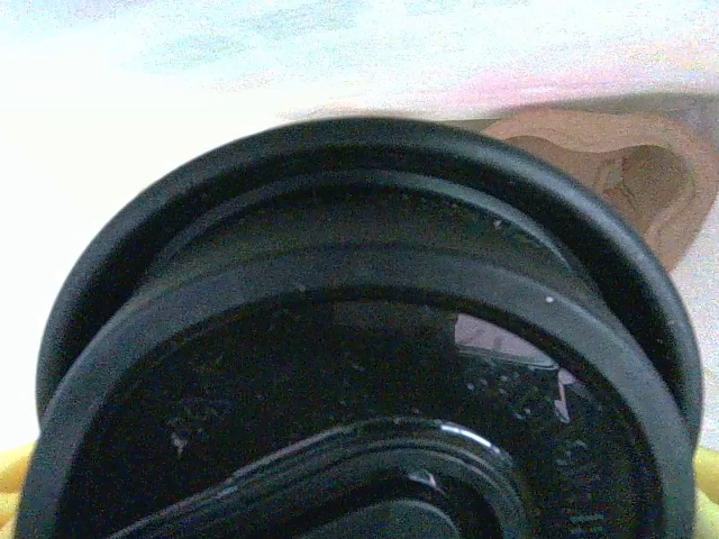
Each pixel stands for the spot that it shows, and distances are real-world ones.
The distance separating the spot at (111, 190) and the spot at (209, 199) is roughly 24.5 cm.
The direct distance between the spot at (61, 21) and the spot at (147, 67) works out to 5.1 cm.
The depth of the spot at (144, 163) is 26.8 cm.
The estimated distance from the spot at (144, 163) to the spot at (254, 56) is 9.4 cm.
The extra depth of the spot at (111, 190) over the spot at (262, 202) is 20.4 cm.
From the look of it, the spot at (254, 56) is 24.2 cm from the camera.
The spot at (209, 199) has a depth from the camera of 7.2 cm.
Looking through the camera, the spot at (147, 67) is about 24.8 cm away.
